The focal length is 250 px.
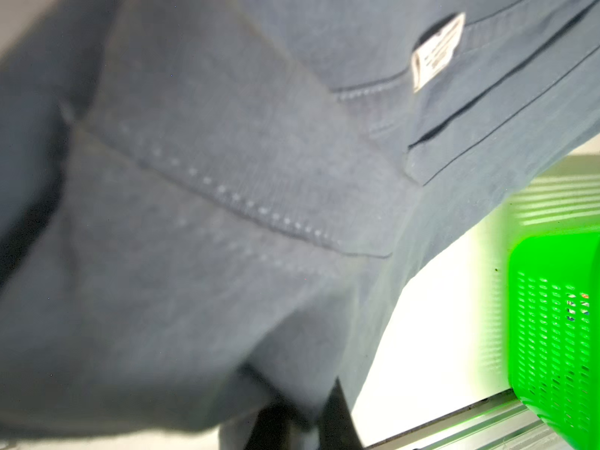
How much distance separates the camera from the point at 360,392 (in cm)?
24.8

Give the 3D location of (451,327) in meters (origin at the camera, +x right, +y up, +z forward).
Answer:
(0.169, -0.107, 0.278)

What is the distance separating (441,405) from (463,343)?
69 millimetres

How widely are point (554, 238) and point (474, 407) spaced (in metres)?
0.202

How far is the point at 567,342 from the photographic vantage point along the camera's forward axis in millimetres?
237

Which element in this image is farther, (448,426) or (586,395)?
(448,426)

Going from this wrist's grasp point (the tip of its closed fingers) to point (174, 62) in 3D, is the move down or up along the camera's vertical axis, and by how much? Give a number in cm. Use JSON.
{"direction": "up", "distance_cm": 7.7}

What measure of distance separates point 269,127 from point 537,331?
1.176ft

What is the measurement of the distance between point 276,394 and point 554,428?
1.204ft

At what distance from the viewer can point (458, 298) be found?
0.279 metres

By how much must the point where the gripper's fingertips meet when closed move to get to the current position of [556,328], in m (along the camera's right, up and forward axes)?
(0.253, -0.048, 0.150)

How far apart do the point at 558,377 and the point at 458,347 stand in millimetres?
89

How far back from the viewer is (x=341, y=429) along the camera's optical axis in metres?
0.062

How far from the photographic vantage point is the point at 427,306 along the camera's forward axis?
0.876 ft

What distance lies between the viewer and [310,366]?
2.76 inches

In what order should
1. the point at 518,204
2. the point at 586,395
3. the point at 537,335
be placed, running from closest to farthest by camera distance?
the point at 586,395
the point at 537,335
the point at 518,204

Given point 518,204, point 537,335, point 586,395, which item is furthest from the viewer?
point 518,204

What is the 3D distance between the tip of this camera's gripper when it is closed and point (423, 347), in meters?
0.228

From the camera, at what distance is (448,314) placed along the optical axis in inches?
10.84

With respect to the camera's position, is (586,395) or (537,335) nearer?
(586,395)

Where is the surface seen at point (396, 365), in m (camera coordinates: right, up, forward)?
(0.100, -0.136, 0.259)

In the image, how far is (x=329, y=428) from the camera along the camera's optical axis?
0.063 meters

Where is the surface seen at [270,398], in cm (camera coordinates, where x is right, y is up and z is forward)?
(-0.8, -4.4, 7.0)

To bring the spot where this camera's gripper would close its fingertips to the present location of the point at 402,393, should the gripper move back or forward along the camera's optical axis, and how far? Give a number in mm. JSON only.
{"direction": "forward", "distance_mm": 167}

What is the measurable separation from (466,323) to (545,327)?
0.232 feet

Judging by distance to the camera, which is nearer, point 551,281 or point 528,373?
point 551,281

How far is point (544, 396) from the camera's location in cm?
26.4
